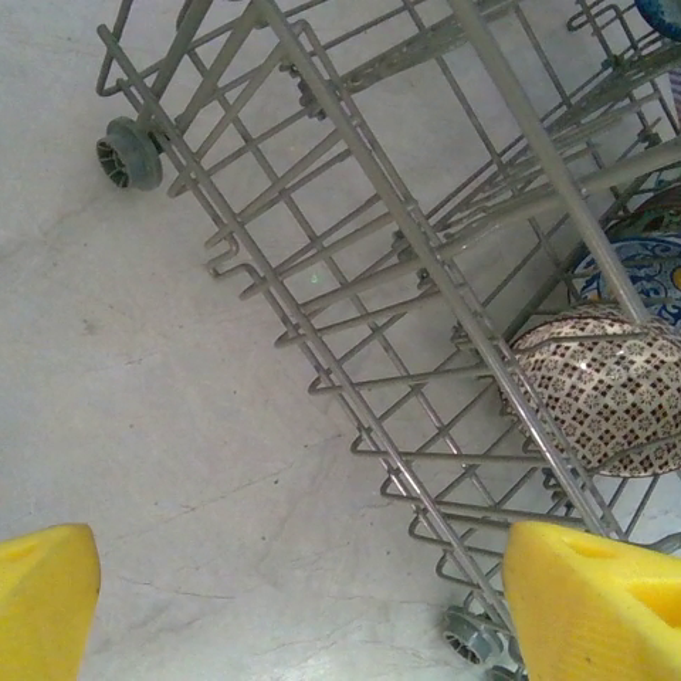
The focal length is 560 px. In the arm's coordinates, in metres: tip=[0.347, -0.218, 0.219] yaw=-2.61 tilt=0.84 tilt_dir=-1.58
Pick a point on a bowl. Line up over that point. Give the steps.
Bowl: pixel (620, 390)
Spot straight below the gripper: (89, 504)
Error right in the picture ≈ 0.271 m
Error up in the picture ≈ 0.058 m
Picture right, in the arm's axes = (cos(yaw), sin(yaw)) = (cos(-2.61), sin(-2.61)) = (-0.862, -0.507)
Picture up, in the arm's axes = (-sin(yaw), cos(yaw)) = (0.507, -0.862)
Move = error right * picture right + error up * picture up = 0.271 * (-0.862, -0.507) + 0.058 * (0.507, -0.862) = (-0.204, -0.187) m
Goal = tip + move = (0.347, -0.218) + (-0.204, -0.187) = (0.143, -0.405) m
Length of the move = sqrt((-0.204)^2 + (-0.187)^2) = 0.277 m
Lined up before the move (within 0.02 m)? 0.277 >= 0.02, so no
